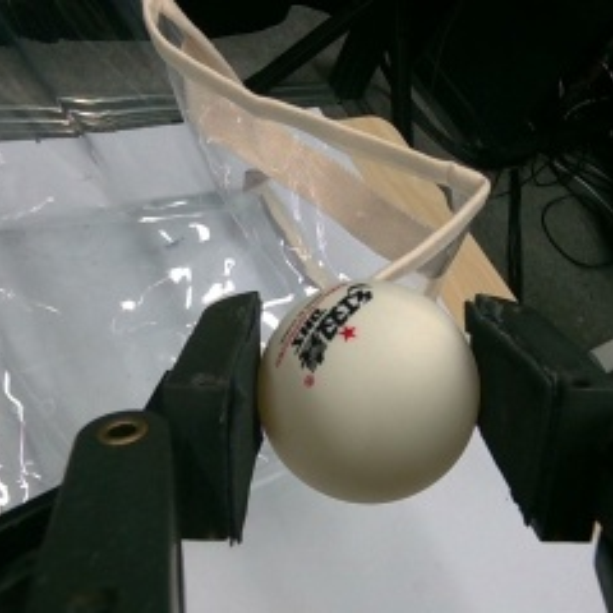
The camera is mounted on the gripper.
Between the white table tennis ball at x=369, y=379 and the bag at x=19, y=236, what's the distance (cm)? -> Approximately 34 cm.
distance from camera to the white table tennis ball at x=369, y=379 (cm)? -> 8 cm from the camera.
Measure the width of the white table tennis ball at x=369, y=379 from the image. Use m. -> Somewhere near 0.04 m.
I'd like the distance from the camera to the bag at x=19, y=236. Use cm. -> 35 cm or so.
